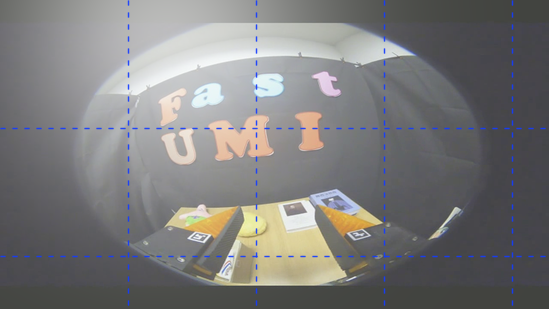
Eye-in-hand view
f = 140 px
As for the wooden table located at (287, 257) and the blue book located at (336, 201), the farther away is the blue book.
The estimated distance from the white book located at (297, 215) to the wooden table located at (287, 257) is 30.4 cm.
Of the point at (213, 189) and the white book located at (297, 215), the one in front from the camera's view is the white book located at (297, 215).
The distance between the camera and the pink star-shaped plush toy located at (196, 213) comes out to 69.7 cm.
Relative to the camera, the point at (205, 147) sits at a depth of 83.5 cm.
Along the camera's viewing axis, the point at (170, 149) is 80.4 cm out.
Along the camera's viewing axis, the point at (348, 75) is 82.0 cm out.
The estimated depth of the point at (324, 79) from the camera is 81.8 cm.
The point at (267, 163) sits 89.8 cm from the camera.
